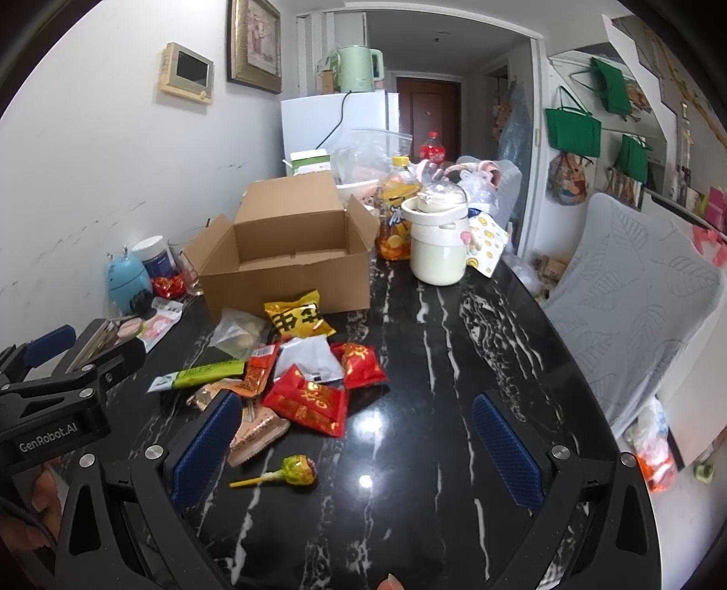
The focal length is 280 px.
Down or up in the picture: which way must the lollipop go to end up at the white packet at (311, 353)? up
In this wrist-camera image, is the lollipop closer to the camera than the white packet or farther from it? closer
